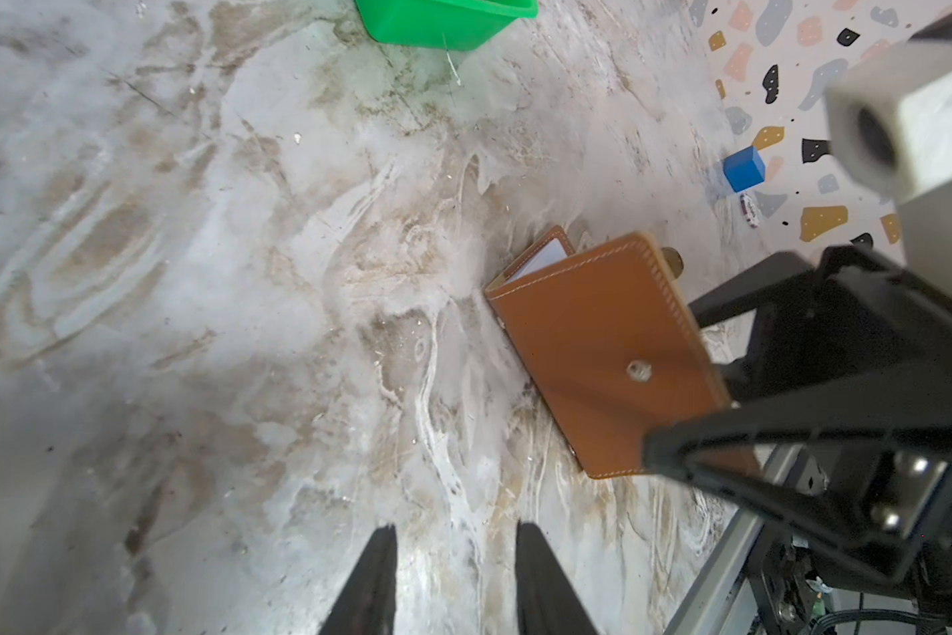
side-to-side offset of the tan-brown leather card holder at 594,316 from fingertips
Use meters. right: 0.056m
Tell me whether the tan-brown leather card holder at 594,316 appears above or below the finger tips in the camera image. above
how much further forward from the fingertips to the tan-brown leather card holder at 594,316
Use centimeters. 9.7cm
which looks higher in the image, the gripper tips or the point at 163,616 the gripper tips
